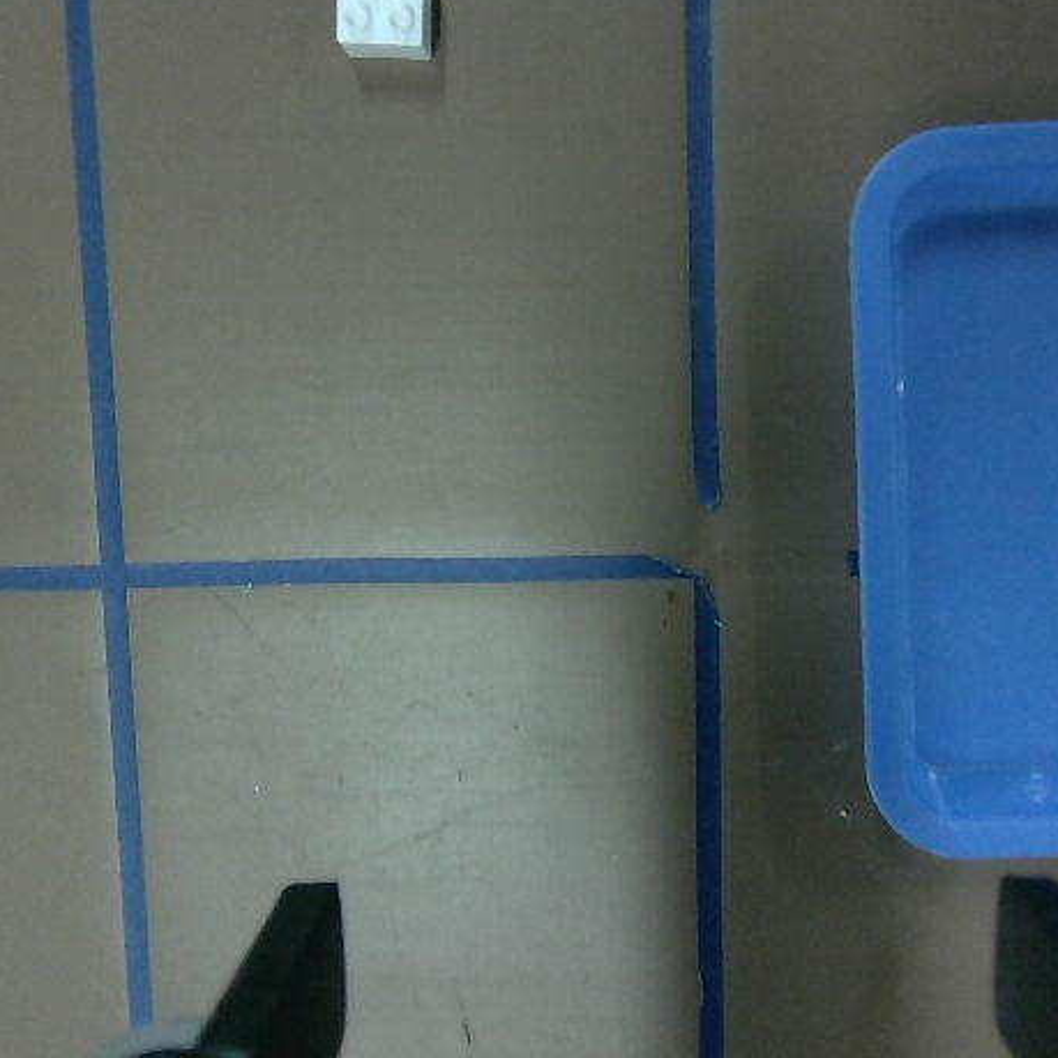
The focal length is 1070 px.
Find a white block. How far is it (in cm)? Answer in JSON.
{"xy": [383, 3], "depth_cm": 39.4}
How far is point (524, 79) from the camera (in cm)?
41.3
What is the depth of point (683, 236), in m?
0.42
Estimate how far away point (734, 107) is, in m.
0.41
